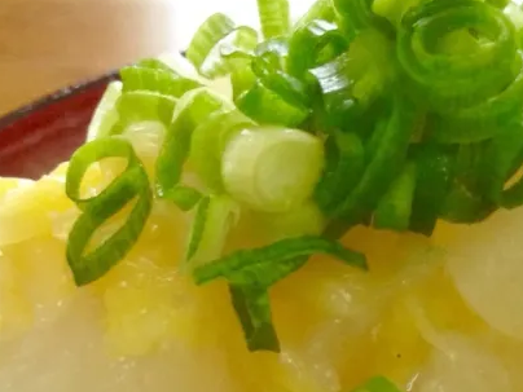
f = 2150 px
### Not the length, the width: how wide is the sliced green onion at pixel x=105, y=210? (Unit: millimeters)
7 mm

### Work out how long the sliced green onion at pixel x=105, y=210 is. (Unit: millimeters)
14 mm

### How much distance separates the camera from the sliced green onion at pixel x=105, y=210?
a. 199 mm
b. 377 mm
a

